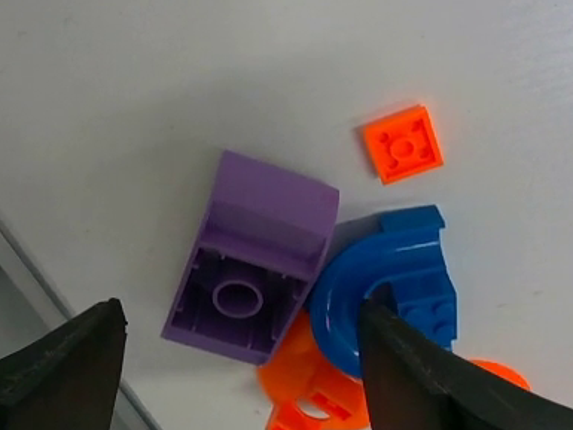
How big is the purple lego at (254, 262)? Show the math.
True size: about 5.5 cm
Edges: (224, 354), (285, 170)
Size in pixels = sqrt((285 - 224)^2 + (354 - 170)^2) = 194 px
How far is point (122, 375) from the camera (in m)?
0.207
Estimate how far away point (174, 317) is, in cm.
15.9
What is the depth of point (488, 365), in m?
0.190
